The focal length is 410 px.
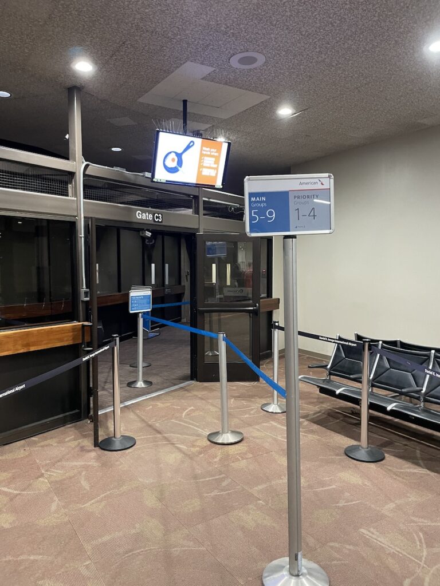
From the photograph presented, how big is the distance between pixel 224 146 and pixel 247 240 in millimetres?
1402

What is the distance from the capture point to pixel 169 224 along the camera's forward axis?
16.8 feet

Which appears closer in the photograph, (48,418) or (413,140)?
(48,418)

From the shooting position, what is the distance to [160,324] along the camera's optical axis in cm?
987

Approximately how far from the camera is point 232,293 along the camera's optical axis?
5.57 meters

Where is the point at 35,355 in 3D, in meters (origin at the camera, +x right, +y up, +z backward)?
(-1.74, -0.59, -3.85)

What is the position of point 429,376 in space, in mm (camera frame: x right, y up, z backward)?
(1853, -741, -3611)

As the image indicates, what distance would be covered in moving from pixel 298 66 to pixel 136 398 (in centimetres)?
388

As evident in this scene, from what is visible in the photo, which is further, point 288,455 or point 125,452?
point 125,452

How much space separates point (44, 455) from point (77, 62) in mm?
3354

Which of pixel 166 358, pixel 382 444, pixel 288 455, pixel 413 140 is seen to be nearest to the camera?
pixel 288 455

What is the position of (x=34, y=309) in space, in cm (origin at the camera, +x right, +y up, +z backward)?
(-230, -20, -508)

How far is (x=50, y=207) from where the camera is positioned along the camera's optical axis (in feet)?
12.6

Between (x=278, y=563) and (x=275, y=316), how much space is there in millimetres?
5086

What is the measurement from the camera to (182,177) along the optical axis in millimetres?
4492

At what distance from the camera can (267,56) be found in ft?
11.3

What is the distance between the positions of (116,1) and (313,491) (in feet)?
11.7

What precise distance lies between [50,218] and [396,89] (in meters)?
3.62

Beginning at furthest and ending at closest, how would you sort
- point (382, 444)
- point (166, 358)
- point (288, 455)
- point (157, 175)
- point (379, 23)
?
1. point (166, 358)
2. point (157, 175)
3. point (382, 444)
4. point (379, 23)
5. point (288, 455)

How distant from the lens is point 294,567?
2.02 meters

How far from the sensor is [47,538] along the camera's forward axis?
94.3 inches

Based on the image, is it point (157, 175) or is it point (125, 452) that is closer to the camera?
point (125, 452)

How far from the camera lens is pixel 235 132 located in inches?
213
